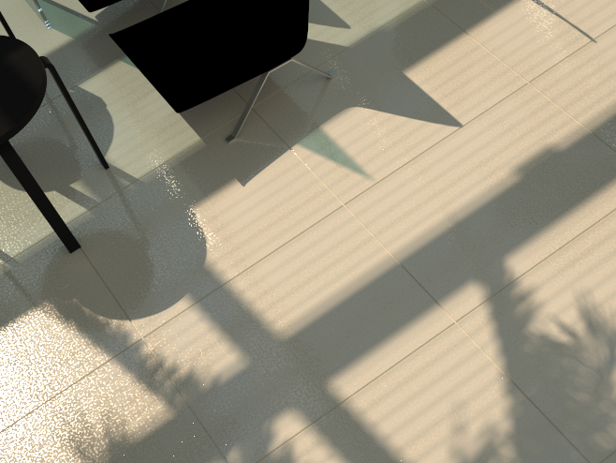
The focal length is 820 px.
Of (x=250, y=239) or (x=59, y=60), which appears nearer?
(x=250, y=239)

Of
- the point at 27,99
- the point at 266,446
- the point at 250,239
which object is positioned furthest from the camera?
the point at 250,239

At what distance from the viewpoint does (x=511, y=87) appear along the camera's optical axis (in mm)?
4200

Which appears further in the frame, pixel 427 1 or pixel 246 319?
pixel 427 1

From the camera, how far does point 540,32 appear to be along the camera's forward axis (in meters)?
4.38

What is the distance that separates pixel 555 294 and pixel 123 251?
6.61 feet

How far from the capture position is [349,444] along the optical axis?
3235mm

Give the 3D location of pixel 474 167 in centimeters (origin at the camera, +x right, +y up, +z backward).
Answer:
(79, 29, -395)

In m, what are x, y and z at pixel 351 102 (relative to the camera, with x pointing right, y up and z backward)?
(0.22, 0.64, -4.30)

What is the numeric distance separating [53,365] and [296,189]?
1.41 meters

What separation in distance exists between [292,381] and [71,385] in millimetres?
1006

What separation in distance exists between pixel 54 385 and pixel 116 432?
15.7 inches

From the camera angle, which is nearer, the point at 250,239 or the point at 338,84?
the point at 250,239

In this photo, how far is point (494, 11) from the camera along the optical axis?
452 cm

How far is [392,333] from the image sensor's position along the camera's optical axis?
3.50 m

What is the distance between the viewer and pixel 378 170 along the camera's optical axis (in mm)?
4026

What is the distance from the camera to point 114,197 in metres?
4.17

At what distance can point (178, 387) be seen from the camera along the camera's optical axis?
350 cm

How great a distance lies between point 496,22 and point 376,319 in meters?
1.85

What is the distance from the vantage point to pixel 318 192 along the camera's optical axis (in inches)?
157

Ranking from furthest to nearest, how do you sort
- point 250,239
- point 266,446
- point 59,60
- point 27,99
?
point 59,60 > point 250,239 > point 27,99 > point 266,446

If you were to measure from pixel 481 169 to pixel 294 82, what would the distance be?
1.14 m

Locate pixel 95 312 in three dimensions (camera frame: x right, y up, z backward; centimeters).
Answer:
(-99, -38, -379)
